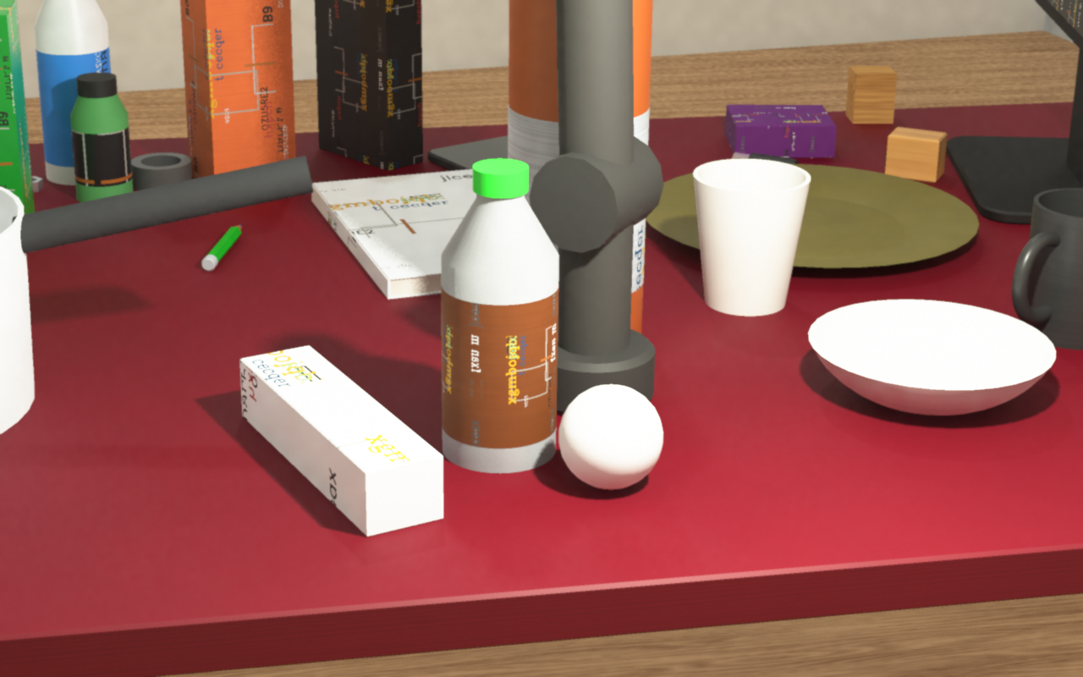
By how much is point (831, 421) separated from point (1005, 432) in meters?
0.101

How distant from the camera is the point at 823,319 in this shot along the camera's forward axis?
4.009ft

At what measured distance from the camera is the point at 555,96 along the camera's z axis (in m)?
1.180

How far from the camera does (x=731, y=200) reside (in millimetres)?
1282

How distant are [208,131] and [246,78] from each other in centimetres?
5.2

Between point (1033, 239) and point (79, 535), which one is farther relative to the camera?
point (1033, 239)

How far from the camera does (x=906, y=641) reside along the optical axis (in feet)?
7.810

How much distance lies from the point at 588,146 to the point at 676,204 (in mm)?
407

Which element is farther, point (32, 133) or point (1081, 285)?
point (32, 133)

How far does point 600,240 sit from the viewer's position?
1115 mm

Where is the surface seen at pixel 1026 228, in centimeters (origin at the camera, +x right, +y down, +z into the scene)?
(37.2, -8.5, 150.3)

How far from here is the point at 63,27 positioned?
1.528 metres

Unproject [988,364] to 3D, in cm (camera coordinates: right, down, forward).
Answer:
(27.8, 1.6, 122.0)

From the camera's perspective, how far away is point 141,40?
474.7 cm

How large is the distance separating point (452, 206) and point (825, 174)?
0.314 m

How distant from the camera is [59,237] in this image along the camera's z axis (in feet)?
3.707

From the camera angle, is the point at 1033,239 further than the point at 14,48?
No
